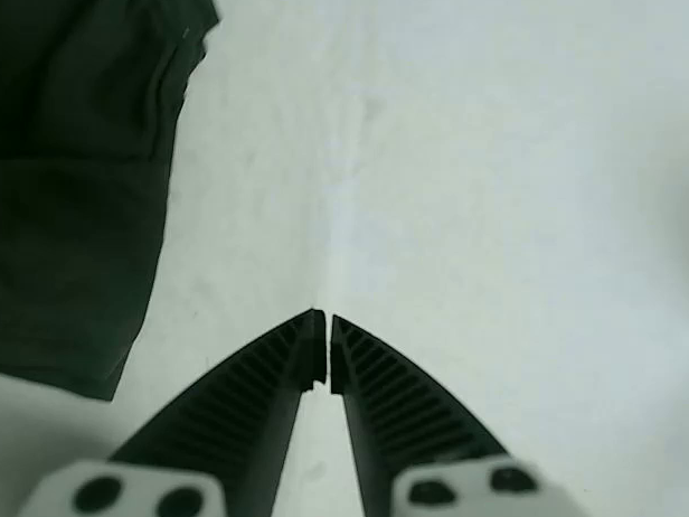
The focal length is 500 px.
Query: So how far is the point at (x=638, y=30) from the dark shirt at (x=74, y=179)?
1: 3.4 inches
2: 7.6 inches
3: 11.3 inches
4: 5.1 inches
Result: 3
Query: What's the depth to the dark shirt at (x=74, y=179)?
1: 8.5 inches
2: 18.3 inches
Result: 1
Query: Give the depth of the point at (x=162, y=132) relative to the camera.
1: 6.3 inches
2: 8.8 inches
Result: 2
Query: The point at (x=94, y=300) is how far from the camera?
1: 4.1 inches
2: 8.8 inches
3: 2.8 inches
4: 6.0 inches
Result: 2
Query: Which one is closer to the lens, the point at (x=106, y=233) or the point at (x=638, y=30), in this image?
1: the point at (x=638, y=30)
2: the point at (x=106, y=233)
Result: 2
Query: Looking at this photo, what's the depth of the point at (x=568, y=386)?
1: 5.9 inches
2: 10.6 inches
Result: 2
